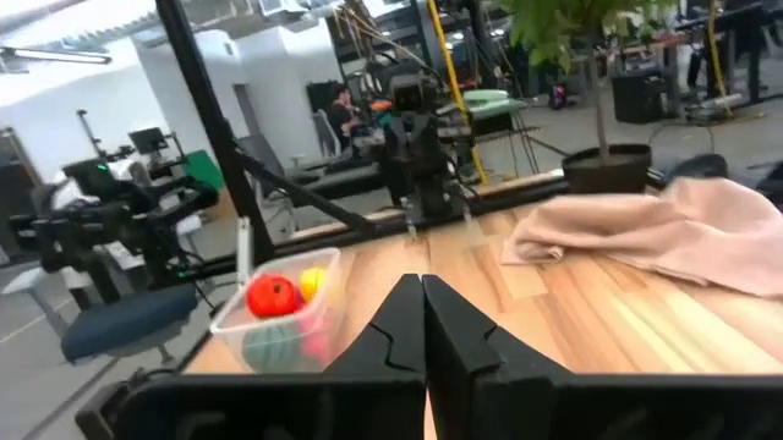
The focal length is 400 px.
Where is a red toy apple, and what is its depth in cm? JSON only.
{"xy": [273, 298], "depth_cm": 46.6}
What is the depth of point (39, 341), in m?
2.80
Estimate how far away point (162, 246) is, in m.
0.82
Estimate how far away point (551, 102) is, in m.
4.90
